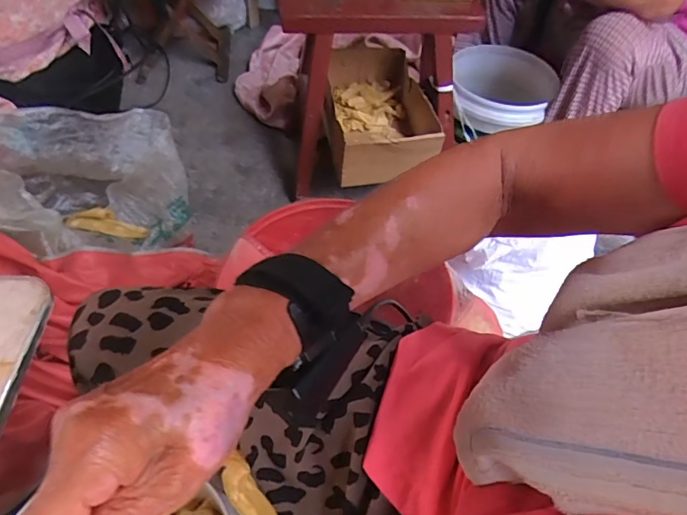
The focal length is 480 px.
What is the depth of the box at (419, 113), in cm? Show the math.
Endpoints: (363, 44), (363, 186)
Physical span ≈ 31.5 cm
Apparent span = 186 − 44 = 142 px
Distance = focal length × physical span ÷ apparent span = 480 × 31.5 ÷ 142 = 106.5 cm
